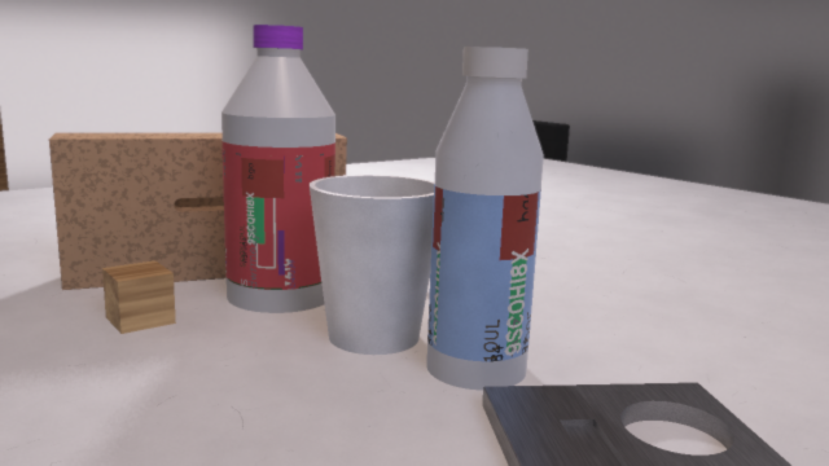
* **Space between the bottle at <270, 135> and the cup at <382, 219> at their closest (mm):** 22
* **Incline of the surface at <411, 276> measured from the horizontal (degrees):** 83
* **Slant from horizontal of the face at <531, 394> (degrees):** 0
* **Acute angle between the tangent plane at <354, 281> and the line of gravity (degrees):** 7
